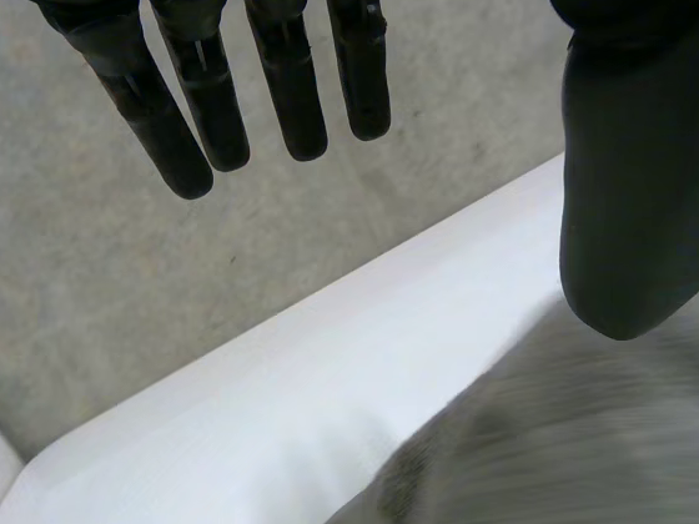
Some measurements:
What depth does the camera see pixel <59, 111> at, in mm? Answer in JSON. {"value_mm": 603}
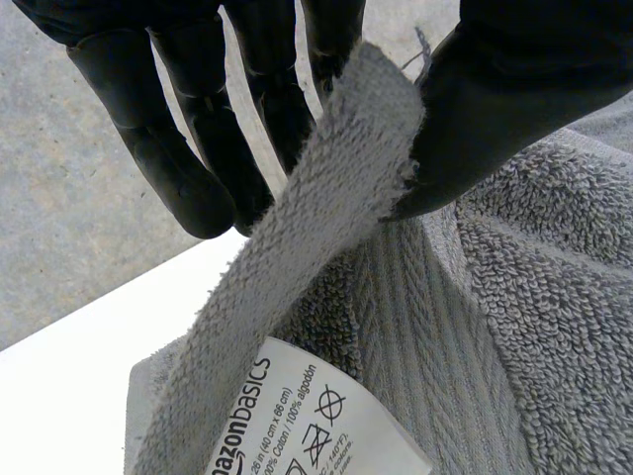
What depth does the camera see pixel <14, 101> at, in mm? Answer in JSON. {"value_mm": 457}
